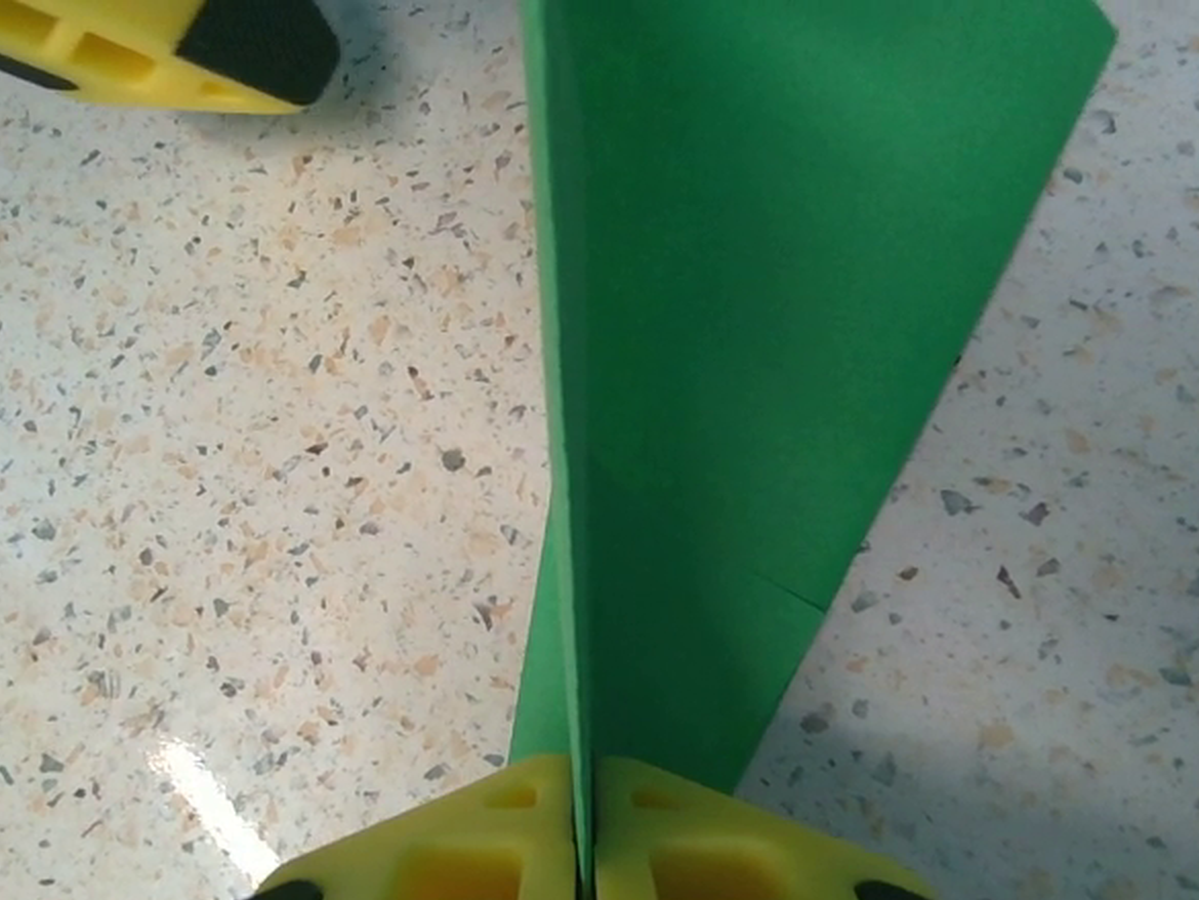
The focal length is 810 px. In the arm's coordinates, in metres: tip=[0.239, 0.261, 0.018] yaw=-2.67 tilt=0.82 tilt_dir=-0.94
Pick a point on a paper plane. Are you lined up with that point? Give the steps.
Paper plane: at (775, 308)
Going straight down, the gripper lands at: (598, 797)
Error right in the picture ≈ 0.027 m
Error up in the picture ≈ 0.067 m
Picture right, in the arm's axes = (cos(yaw), sin(yaw)) = (cos(-2.67), sin(-2.67)) = (-0.891, -0.454)
Picture up, in the arm's axes = (-sin(yaw), cos(yaw)) = (0.454, -0.891)
Move = error right * picture right + error up * picture up = 0.027 * (-0.891, -0.454) + 0.067 * (0.454, -0.891) = (0.006, -0.072) m
New position = tip + move = (0.239, 0.261) + (0.006, -0.072) = (0.245, 0.189) m
Length of the move = sqrt(0.006^2 + (-0.072)^2) = 0.072 m
Lined up (within 0.02 m)? 0.072 >= 0.02, so no
